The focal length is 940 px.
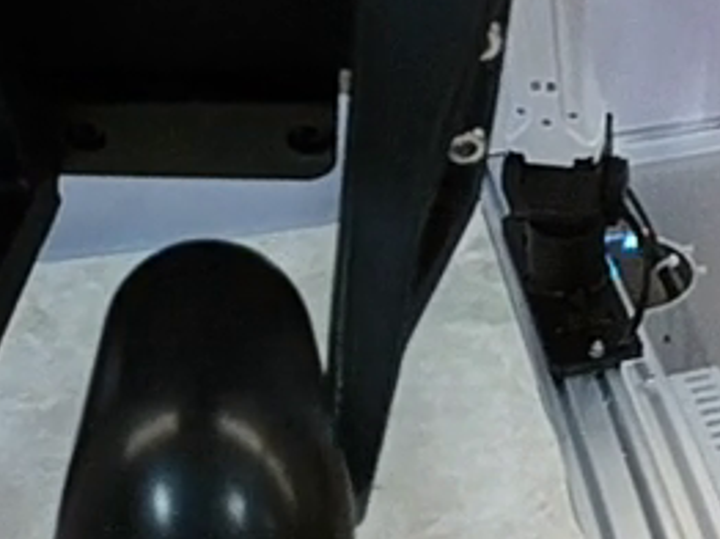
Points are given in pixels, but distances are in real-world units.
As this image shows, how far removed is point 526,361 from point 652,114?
350 mm

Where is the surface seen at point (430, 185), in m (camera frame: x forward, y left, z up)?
(0.104, -0.008, 0.009)

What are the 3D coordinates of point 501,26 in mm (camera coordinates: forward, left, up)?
(121, -19, 32)

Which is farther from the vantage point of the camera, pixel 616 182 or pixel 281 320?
pixel 616 182

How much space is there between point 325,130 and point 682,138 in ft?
2.646

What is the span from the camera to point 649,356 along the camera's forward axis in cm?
66.1

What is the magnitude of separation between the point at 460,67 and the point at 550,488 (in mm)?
512

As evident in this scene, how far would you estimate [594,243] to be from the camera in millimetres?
684

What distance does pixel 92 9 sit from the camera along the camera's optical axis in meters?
0.135

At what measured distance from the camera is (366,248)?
0.101m

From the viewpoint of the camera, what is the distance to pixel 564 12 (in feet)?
1.751

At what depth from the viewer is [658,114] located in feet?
2.940

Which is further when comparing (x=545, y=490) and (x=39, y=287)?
(x=39, y=287)

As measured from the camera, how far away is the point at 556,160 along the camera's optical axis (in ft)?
2.038

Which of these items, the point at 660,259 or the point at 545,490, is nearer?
the point at 545,490

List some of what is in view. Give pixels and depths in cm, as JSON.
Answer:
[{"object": "glossy black charging case", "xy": [201, 523], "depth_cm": 7.4}]

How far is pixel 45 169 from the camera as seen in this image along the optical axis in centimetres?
15.2

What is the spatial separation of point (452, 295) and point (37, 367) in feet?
1.113
